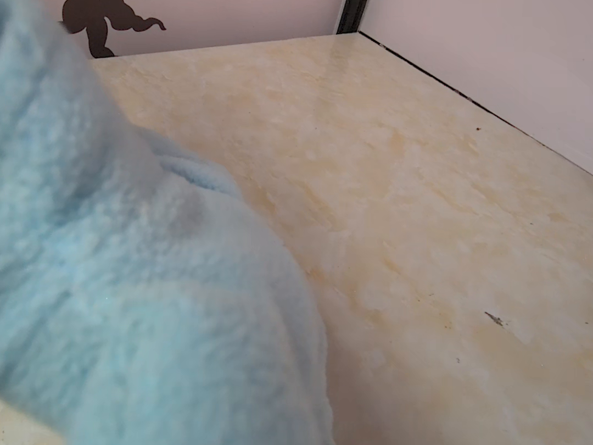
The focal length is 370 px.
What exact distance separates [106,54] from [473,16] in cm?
59.6

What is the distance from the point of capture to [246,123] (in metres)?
0.473

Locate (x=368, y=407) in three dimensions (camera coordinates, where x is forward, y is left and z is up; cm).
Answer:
(27.2, -4.4, -11.5)

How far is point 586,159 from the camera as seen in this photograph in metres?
0.593

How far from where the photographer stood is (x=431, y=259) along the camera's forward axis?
1.265ft

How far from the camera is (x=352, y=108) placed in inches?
21.97

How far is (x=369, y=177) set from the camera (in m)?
0.453

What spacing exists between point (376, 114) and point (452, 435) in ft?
1.278

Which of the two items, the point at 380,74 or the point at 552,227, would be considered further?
the point at 380,74

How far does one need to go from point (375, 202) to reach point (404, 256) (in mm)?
68

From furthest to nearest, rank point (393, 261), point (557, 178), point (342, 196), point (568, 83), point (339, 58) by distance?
1. point (339, 58)
2. point (568, 83)
3. point (557, 178)
4. point (342, 196)
5. point (393, 261)

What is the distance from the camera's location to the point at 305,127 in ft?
1.633

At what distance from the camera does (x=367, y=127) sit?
1.740ft

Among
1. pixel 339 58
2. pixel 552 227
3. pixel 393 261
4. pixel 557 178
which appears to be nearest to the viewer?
pixel 393 261

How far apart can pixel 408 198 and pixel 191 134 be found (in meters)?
0.254

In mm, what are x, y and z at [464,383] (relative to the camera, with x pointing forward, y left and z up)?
(306, -112, -106)

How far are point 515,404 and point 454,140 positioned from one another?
33.2cm

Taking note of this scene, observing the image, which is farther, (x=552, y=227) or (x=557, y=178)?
(x=557, y=178)

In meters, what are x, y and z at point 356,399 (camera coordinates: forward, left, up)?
(0.273, -0.036, -0.111)

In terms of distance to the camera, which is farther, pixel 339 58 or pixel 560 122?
pixel 339 58

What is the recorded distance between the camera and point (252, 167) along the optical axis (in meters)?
0.416

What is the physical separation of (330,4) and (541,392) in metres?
0.706

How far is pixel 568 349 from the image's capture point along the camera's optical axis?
0.354 metres
